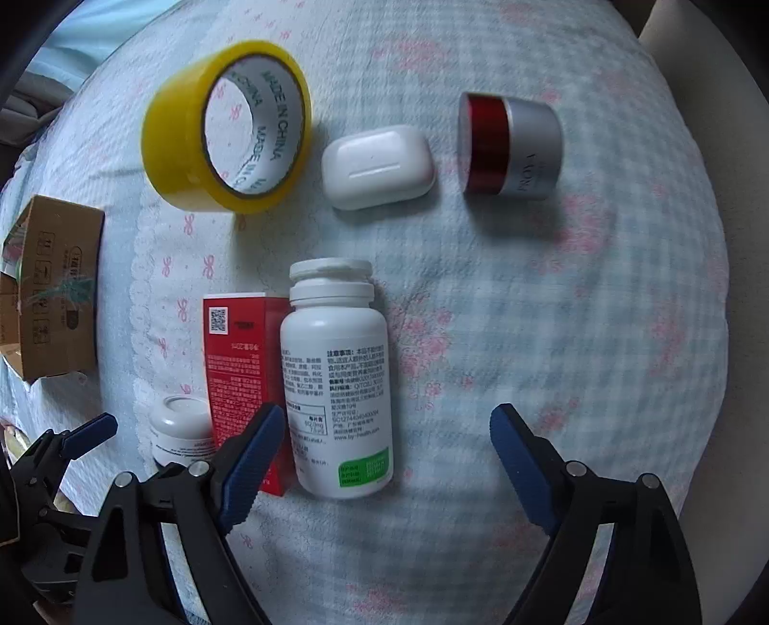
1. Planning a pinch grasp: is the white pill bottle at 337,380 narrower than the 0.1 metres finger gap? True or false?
True.
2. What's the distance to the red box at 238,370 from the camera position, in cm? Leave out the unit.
12.4
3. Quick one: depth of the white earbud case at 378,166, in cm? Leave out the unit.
12.7
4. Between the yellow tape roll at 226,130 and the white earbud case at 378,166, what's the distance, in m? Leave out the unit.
0.133
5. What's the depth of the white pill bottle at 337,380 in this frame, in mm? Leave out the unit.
112
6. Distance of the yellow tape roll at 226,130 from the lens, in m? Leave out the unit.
0.155
